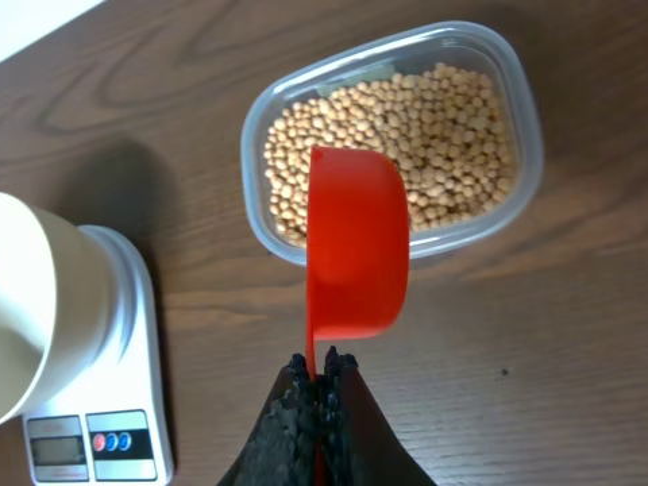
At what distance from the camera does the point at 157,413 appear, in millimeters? 334 mm.
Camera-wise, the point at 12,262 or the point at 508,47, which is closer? The point at 508,47.
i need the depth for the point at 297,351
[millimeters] 315 mm.
